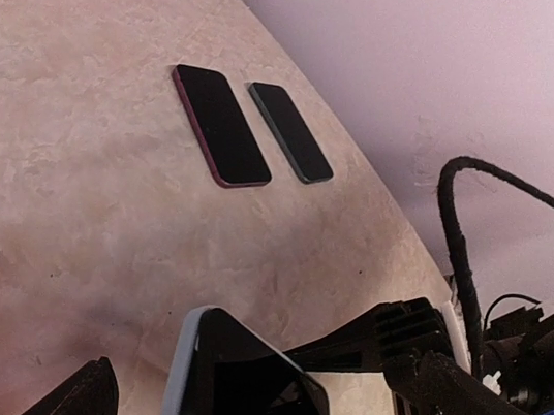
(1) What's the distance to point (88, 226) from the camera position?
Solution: roughly 8.4 inches
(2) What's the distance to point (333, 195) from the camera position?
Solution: roughly 17.8 inches
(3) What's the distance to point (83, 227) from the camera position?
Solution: roughly 8.3 inches
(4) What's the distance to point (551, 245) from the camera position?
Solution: roughly 21.3 inches
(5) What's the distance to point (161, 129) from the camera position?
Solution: roughly 12.0 inches
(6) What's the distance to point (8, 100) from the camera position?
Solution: roughly 8.1 inches
